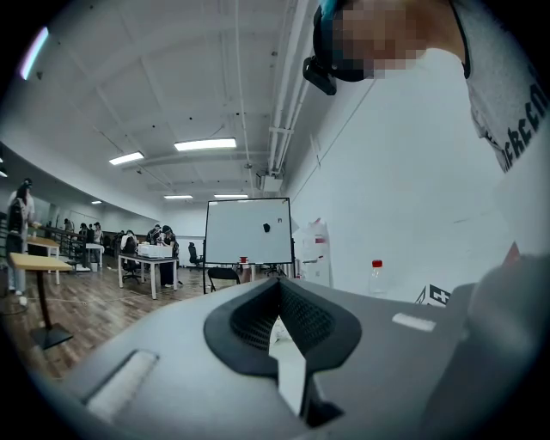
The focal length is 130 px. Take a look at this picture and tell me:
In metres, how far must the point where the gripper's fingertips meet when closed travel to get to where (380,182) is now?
1.008

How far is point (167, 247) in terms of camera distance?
7.864 feet

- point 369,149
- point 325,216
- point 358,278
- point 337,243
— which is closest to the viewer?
point 369,149

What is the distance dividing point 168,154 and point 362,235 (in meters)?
4.653

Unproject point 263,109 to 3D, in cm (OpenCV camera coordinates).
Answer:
(-25.0, -209.6, 208.5)

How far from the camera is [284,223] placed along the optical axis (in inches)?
67.53

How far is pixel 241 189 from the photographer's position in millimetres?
4818

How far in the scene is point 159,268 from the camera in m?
2.394

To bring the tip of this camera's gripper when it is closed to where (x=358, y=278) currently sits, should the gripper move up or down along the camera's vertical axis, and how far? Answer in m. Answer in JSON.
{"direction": "down", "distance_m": 0.466}

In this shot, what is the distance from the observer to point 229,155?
3.225m

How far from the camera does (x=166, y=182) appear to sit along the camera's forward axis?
3.980m

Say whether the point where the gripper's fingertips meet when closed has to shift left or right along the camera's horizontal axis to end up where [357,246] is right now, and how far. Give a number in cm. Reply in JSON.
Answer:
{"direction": "right", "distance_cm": 68.8}

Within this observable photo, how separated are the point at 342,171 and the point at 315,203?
0.727 meters

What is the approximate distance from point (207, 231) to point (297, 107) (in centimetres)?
206.3

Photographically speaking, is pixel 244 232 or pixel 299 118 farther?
pixel 299 118

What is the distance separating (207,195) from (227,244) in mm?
3969

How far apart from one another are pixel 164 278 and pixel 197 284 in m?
0.879

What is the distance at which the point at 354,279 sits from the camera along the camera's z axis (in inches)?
38.62

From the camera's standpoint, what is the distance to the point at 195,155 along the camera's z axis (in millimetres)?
3082

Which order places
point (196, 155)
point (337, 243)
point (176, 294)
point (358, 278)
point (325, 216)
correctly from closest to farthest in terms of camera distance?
point (358, 278)
point (337, 243)
point (325, 216)
point (176, 294)
point (196, 155)

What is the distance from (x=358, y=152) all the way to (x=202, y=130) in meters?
3.155

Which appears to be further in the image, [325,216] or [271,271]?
[271,271]

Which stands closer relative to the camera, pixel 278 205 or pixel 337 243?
pixel 337 243

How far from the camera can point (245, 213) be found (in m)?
1.745

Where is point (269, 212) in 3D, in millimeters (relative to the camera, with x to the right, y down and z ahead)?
(-93, -61, 1746)

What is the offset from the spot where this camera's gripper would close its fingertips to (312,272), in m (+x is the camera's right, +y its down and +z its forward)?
(0.399, 0.576, 1.255)

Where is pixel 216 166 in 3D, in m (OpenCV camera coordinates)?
(-1.849, -1.569, 3.627)
